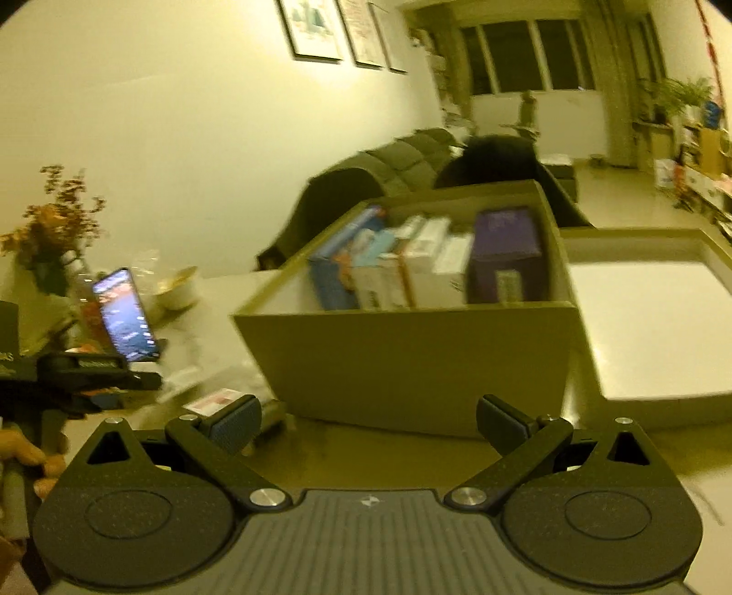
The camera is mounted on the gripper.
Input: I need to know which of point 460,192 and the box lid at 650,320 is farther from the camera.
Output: point 460,192
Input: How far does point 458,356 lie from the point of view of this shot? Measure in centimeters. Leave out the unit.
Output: 19.1
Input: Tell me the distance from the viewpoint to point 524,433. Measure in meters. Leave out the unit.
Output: 0.091
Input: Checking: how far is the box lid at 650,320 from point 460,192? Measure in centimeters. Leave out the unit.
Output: 27.8
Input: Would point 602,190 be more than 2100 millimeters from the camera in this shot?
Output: yes
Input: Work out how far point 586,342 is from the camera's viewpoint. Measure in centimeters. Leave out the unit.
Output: 23.4
